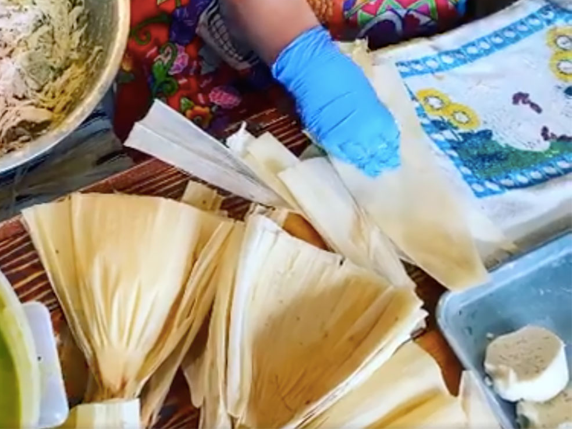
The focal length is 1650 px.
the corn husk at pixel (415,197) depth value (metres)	1.4
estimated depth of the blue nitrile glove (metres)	1.5
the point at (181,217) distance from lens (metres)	1.3
